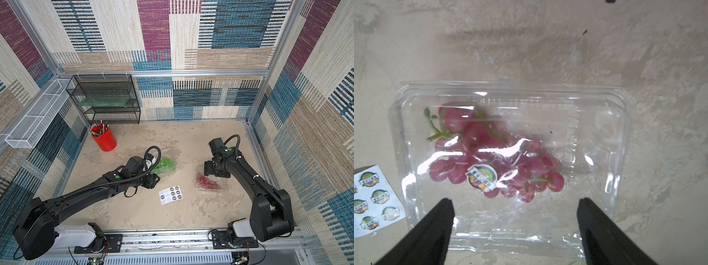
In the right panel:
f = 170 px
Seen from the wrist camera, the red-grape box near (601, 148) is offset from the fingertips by 9.6cm to the right.
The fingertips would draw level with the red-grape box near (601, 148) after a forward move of 9.1cm.
